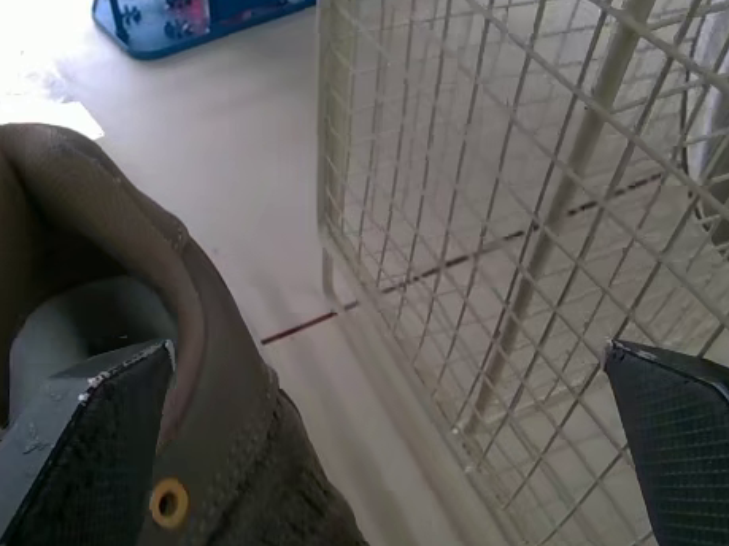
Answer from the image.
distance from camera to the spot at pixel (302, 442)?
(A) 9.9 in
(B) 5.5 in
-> B
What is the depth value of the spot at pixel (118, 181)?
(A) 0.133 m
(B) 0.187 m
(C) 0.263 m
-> A
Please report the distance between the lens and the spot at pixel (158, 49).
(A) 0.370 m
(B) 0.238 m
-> A
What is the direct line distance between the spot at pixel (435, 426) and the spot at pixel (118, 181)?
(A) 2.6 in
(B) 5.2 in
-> B
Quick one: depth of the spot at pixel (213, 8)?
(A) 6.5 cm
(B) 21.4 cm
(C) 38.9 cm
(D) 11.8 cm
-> C
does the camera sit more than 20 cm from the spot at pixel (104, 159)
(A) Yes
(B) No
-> B
